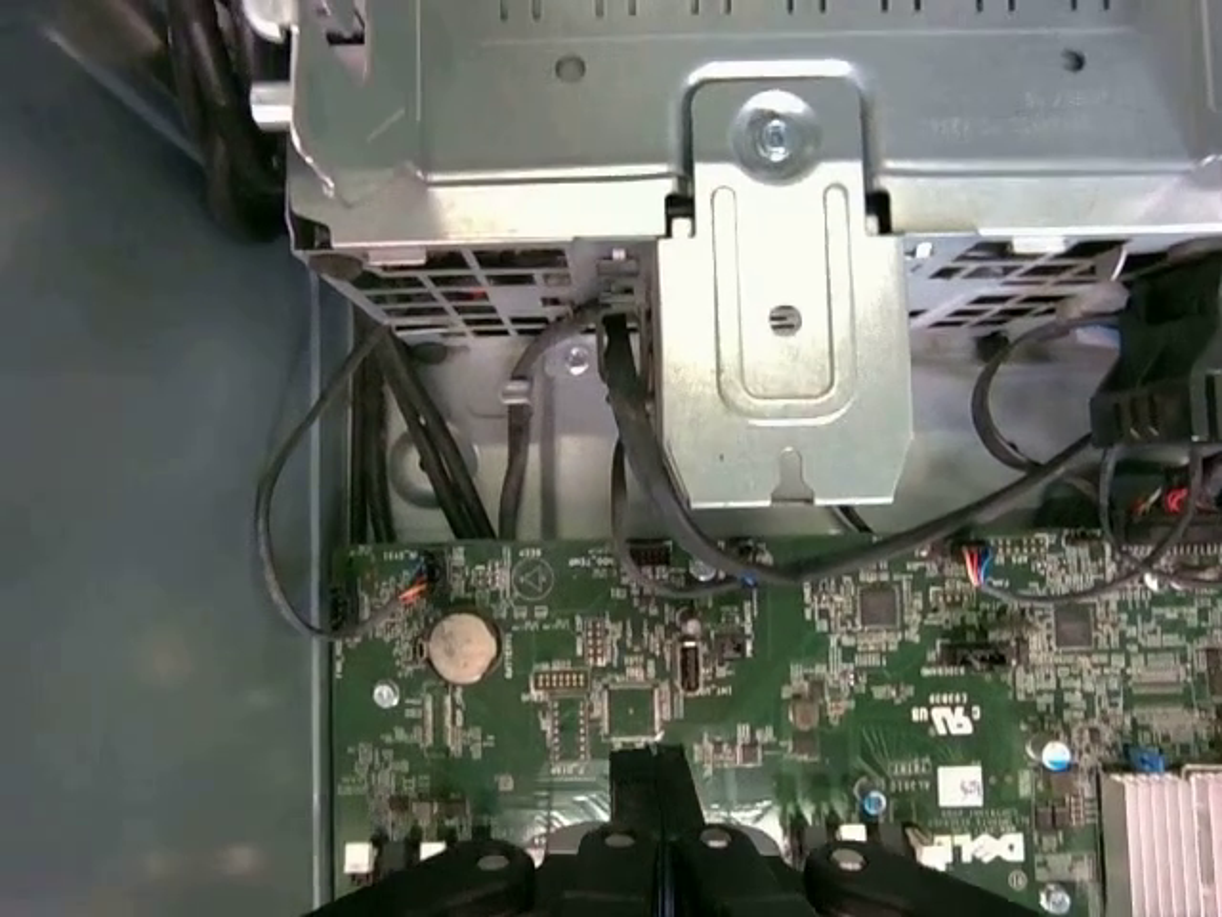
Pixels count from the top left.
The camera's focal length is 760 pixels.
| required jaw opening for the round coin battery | 20 mm |
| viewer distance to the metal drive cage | 146 mm |
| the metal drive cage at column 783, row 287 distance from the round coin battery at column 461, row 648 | 136 mm |
